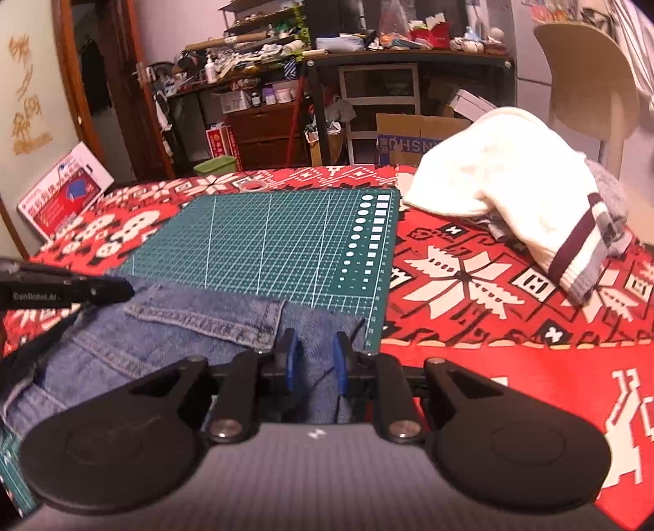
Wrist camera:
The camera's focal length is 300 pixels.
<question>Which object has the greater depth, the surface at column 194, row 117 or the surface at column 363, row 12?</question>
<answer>the surface at column 194, row 117</answer>
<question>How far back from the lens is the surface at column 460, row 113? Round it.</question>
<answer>about 1.1 m</answer>
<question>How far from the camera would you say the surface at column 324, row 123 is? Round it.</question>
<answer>about 1.4 m</answer>
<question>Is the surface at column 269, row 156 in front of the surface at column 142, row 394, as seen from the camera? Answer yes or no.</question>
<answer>no</answer>
